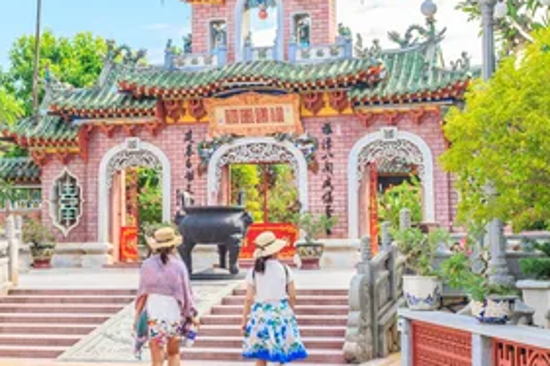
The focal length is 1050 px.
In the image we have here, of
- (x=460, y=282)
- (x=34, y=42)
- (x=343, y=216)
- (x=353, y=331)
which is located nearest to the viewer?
(x=460, y=282)

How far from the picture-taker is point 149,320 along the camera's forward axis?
303 inches

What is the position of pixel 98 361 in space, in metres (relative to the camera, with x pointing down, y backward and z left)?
(2.13, -12.69, 2.11)

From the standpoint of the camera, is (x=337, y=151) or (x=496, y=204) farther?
(x=337, y=151)

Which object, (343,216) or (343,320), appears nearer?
(343,320)

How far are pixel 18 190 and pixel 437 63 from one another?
11.1 meters

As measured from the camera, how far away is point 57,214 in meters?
24.1

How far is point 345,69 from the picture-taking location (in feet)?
72.6

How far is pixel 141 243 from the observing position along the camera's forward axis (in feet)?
83.6

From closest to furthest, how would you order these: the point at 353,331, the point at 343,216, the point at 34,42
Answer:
the point at 353,331 < the point at 343,216 < the point at 34,42

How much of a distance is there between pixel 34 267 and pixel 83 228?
139 cm

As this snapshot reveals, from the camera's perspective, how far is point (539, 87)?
8602 mm

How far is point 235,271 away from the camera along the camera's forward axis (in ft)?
60.4

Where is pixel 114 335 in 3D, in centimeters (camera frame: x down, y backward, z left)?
(198, -1372, 208)

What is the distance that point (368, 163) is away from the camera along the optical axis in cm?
2269

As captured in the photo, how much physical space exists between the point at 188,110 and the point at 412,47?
509 cm

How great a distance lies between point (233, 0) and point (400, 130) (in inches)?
194

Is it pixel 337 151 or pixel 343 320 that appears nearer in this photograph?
pixel 343 320

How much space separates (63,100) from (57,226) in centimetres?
286

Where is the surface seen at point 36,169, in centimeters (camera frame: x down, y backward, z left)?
(-33, -2545, 580)

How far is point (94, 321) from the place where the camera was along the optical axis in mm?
14620

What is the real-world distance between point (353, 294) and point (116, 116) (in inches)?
482

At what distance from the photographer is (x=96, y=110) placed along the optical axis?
916 inches
